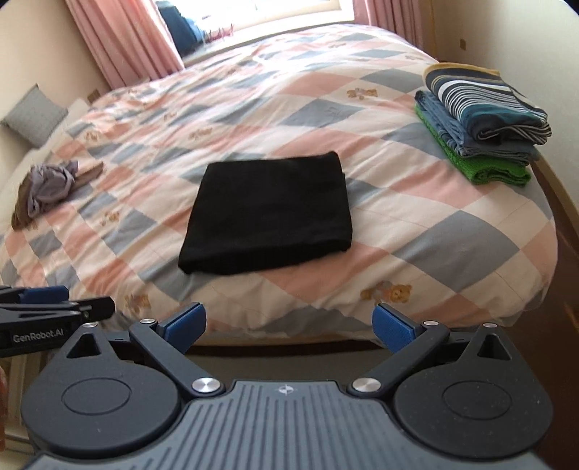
Taking depth into account, the spot at pixel (232, 239) and the spot at pixel (81, 261) are 20 inches apart.
Relative to the camera, the spot at pixel (468, 214) sits at a depth of 14 inches.
From the spot at pixel (190, 35) to the spot at pixel (468, 214) it is 103 inches.
